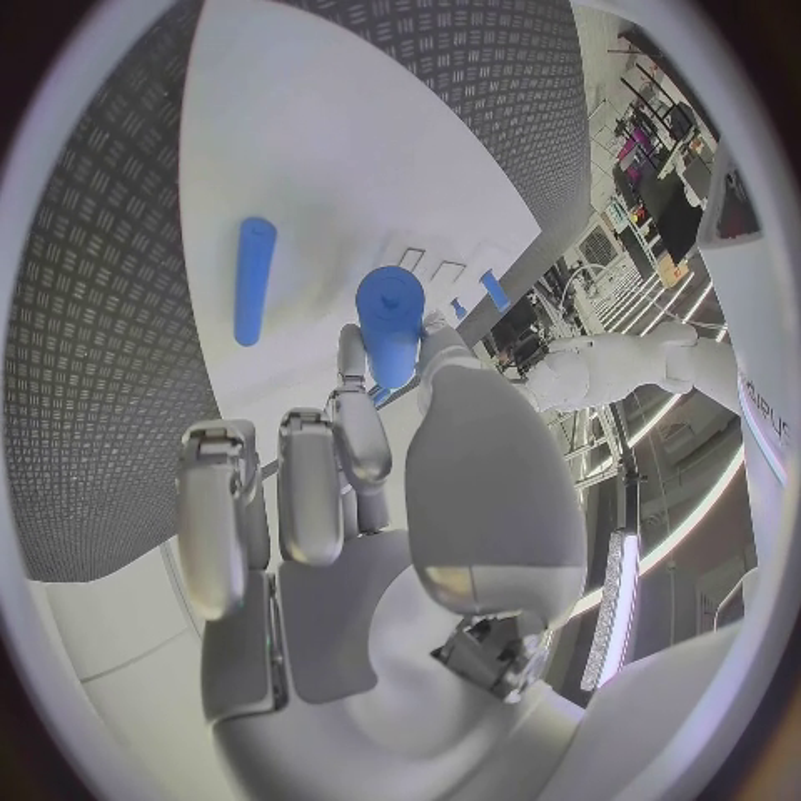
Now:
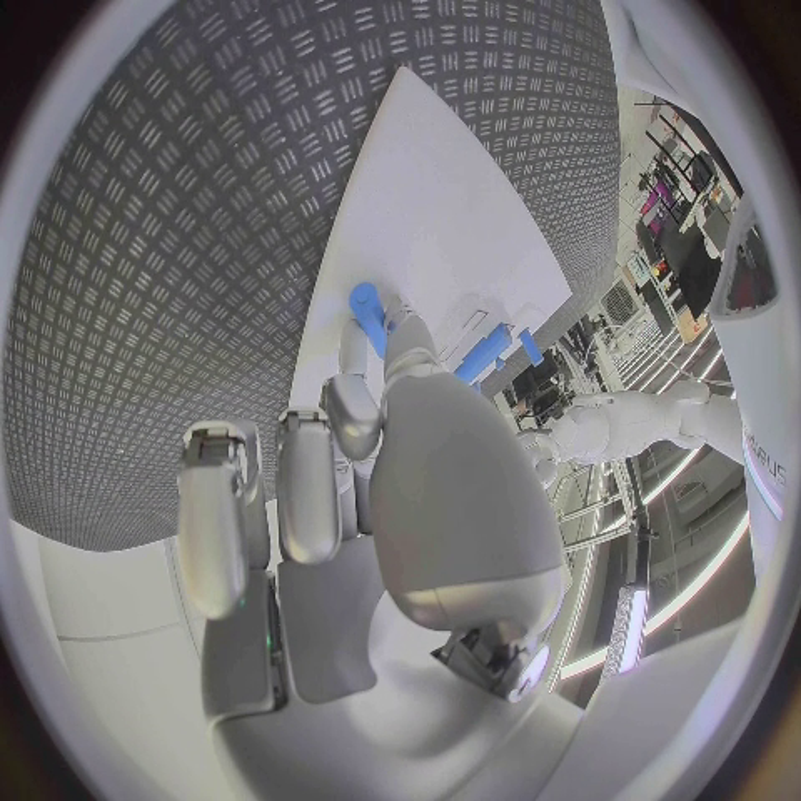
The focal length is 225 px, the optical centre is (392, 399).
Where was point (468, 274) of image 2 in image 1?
[389, 208]
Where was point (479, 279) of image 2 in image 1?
[409, 213]
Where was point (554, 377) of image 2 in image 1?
[534, 325]
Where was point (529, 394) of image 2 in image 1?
[510, 344]
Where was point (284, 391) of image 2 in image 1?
[206, 383]
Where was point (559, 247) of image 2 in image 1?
[517, 172]
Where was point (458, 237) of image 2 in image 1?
[358, 162]
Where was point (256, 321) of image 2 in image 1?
[144, 321]
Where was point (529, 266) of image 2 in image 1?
[479, 194]
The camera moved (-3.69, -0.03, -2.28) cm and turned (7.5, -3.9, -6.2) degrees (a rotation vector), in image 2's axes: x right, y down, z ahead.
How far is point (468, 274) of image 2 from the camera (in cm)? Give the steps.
Same point in image 1: (389, 208)
Lens distortion: too large to triangulate
Estimated depth: about 13.8 cm
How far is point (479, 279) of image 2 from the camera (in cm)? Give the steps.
Same point in image 1: (409, 213)
Lens distortion: too large to triangulate
Estimated depth: about 14.8 cm
